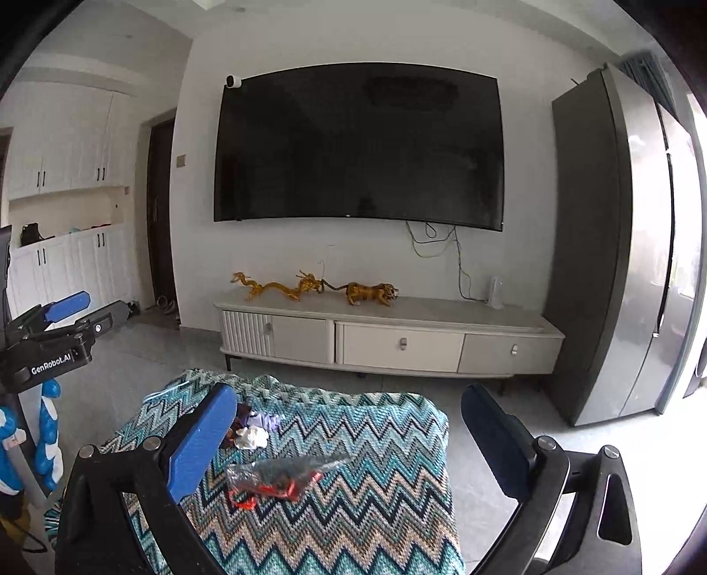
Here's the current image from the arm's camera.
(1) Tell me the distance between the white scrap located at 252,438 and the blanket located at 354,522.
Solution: 8.3 inches
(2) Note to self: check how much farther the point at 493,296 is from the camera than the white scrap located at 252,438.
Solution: 36.5 inches
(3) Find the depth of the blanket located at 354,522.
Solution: 11.0 inches
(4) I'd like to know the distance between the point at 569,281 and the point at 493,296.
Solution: 18.0 inches
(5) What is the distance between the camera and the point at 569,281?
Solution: 42.6 inches
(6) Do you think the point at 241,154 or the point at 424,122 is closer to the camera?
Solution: The point at 424,122
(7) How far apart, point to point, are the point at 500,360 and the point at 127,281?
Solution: 125.8 inches
